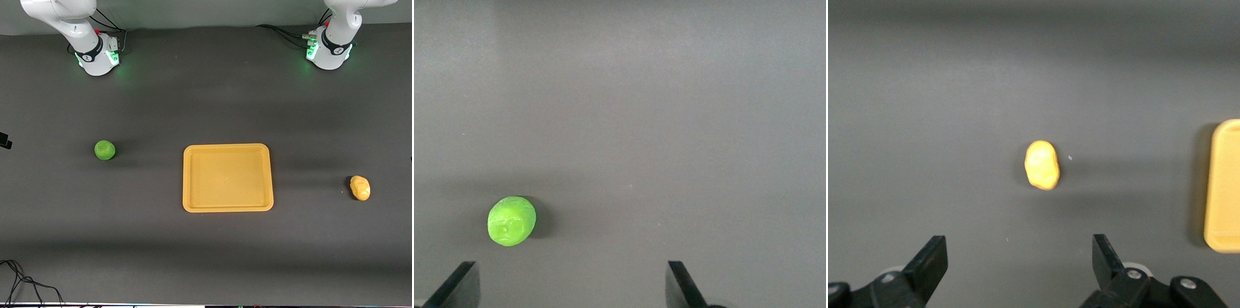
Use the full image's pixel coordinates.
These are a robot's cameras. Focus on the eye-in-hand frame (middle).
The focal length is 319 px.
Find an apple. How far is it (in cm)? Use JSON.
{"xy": [512, 220], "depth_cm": 48.9}
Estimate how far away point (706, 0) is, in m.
0.476
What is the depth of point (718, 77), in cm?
50.0
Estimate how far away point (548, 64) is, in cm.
50.0
